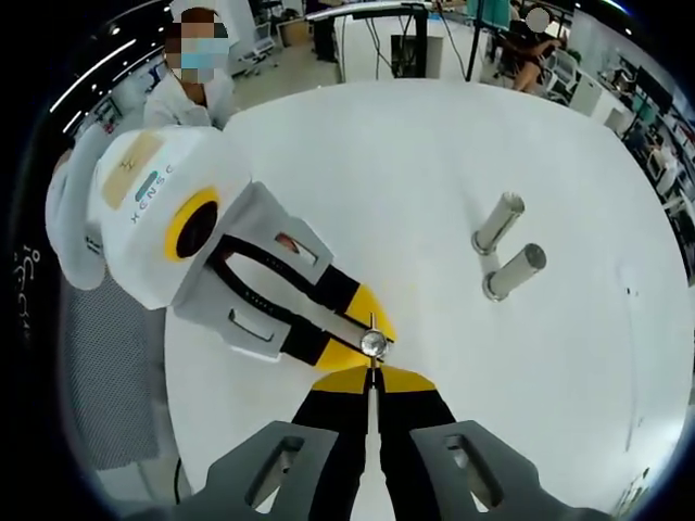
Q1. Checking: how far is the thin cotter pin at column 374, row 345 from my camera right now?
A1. 112 millimeters

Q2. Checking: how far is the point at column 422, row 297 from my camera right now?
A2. 178 millimeters

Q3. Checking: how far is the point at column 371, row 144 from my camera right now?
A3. 253 millimeters

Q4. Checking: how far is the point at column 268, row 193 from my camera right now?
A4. 114 millimeters

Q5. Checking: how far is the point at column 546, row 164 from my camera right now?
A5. 231 millimeters

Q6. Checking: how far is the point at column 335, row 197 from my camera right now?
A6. 224 millimeters

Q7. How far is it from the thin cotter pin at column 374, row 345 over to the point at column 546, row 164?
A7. 345 millimeters

